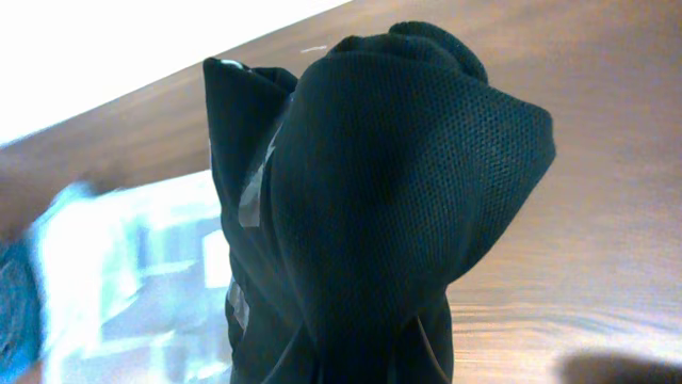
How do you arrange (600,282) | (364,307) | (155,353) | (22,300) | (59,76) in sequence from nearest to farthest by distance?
(364,307) → (600,282) → (155,353) → (59,76) → (22,300)

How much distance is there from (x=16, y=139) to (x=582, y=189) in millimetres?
1063

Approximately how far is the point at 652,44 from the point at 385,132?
38.5 centimetres

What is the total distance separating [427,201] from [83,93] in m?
0.760

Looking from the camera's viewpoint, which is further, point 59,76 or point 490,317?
point 59,76

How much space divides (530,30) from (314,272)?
0.393 m

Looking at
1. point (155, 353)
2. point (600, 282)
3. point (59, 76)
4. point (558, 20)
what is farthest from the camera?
point (59, 76)

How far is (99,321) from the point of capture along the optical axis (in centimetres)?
55.8

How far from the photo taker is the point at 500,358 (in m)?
0.330

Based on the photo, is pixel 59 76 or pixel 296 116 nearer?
pixel 296 116

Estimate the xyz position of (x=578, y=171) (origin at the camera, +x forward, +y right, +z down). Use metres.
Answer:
(0.323, 0.226, -0.018)

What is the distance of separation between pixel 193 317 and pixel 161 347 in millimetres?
77

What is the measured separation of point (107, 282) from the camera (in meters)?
0.532

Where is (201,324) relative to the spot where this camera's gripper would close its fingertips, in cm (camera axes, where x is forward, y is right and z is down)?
(38.9, -19.1, 15.4)

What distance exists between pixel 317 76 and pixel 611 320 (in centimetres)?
35.6

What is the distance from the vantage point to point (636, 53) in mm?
316

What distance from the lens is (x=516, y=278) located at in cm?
33.3

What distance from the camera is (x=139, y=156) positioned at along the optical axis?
0.590 meters

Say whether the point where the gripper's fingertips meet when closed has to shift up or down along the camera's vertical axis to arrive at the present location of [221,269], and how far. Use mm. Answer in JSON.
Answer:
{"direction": "down", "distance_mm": 75}

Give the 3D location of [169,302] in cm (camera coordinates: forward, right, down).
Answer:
(51.5, -25.1, 16.7)

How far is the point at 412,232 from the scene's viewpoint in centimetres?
7.0

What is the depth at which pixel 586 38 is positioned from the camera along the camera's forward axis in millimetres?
333

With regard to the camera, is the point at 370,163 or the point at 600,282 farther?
the point at 600,282

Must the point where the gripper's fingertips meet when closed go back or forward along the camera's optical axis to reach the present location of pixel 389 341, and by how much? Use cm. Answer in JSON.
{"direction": "back", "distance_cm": 2.6}

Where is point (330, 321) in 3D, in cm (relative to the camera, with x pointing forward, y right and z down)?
(7.2, -0.1, 2.7)

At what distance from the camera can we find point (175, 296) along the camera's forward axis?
51.2 cm

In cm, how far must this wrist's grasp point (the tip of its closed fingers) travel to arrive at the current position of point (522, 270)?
29.9
